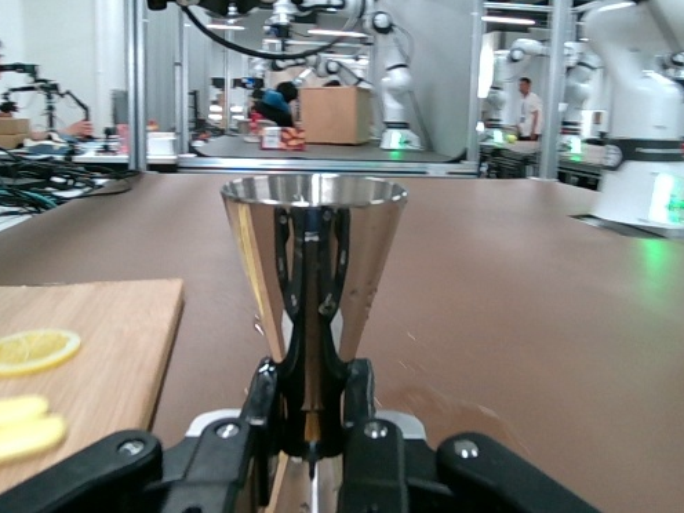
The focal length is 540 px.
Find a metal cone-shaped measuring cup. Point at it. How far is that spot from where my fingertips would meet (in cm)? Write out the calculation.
Where the fingertips would meet: pixel (314, 389), depth ≈ 16.4 cm
Metal cone-shaped measuring cup: pixel (313, 233), depth ≈ 12.2 cm
Forward = object depth − fingertip depth = 12.2 − 16.4 = -4.2 cm
Right of the fingertips ≈ 0.3 cm
Down from the fingertips ≈ -5.2 cm
Total distance = √(forward² + right² + down²) = √((-4.2)² + 0.3² + (-5.2)²) = 6.7 cm
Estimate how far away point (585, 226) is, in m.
0.91
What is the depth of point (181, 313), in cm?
46.1
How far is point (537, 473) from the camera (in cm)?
10.2
